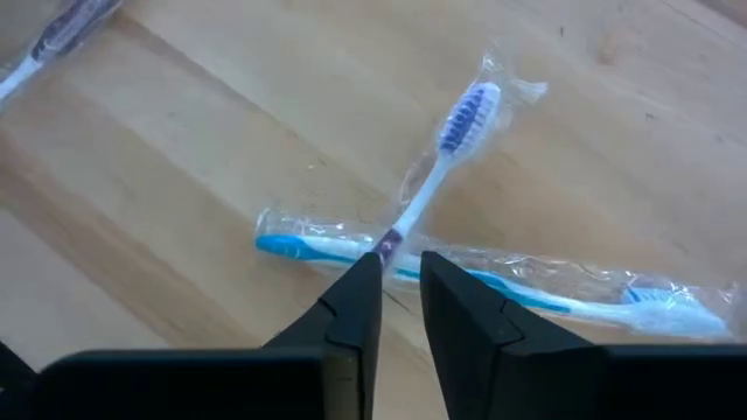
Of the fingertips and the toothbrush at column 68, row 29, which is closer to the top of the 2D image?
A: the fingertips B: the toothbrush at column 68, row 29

B

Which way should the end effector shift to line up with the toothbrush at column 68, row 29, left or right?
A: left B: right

A

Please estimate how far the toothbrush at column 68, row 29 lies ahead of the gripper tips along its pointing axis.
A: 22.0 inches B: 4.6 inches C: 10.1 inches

B

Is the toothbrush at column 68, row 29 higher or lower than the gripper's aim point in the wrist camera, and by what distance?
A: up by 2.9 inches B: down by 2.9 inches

A

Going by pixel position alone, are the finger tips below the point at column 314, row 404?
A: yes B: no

B

